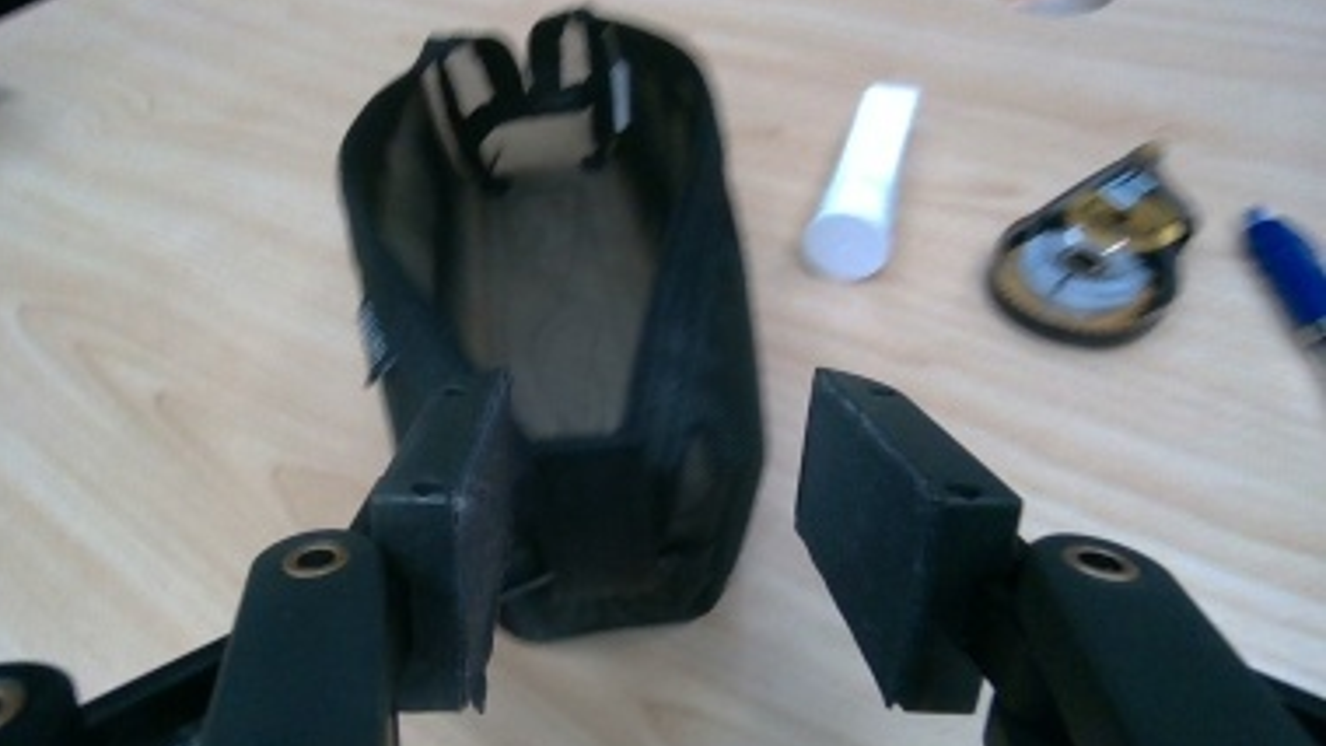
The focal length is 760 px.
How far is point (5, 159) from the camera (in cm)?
36.3
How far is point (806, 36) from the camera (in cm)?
35.8
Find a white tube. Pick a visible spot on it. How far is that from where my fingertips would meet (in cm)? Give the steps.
Where the fingertips would meet: pixel (643, 443), depth: about 11.2 cm
White tube: pixel (862, 180), depth: about 24.6 cm
Ahead = object depth - fingertip depth = 24.6 - 11.2 = 13.4 cm
Right of the fingertips: about 8.2 cm
Down from the fingertips: about -7.7 cm
Total distance = sqrt(ahead^2 + right^2 + down^2) = sqrt(13.4^2 + 8.2^2 + (-7.7)^2) = 17.5 cm
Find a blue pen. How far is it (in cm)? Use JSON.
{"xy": [1285, 271], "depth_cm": 22.5}
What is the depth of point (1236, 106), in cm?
29.0
